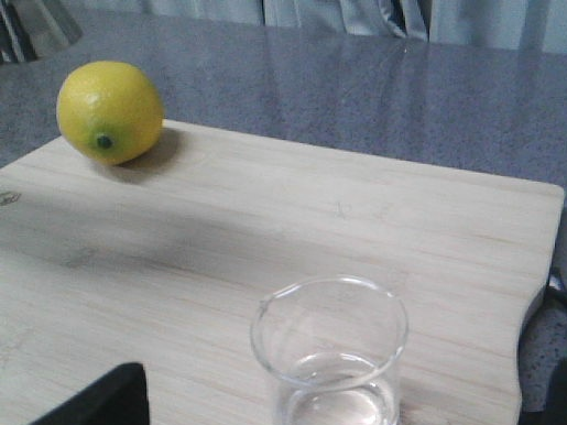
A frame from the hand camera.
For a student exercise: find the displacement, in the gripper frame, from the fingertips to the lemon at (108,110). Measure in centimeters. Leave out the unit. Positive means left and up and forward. (15.7, 3.3, 26.5)
